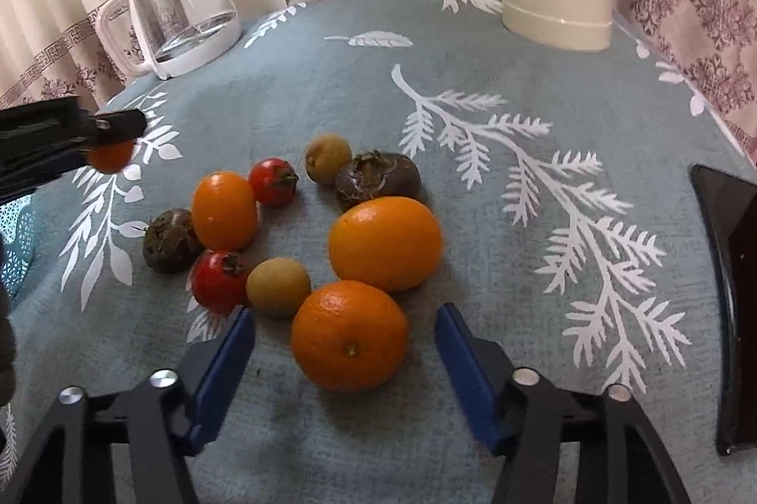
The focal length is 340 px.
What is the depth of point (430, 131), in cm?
19.5
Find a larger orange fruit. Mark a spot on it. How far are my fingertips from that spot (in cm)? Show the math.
Where the fingertips would meet: pixel (347, 315), depth ≈ 12.9 cm
Larger orange fruit: pixel (349, 329), depth ≈ 10.0 cm
Ahead = object depth − fingertip depth = 10.0 − 12.9 = -2.9 cm
Right of the fingertips ≈ 0.0 cm
Down from the fingertips ≈ -0.4 cm
Total distance = √(ahead² + right² + down²) = √((-2.9)² + 0.0² + (-0.4)²) = 2.9 cm
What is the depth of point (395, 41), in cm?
29.0
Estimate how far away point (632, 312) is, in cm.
10.1
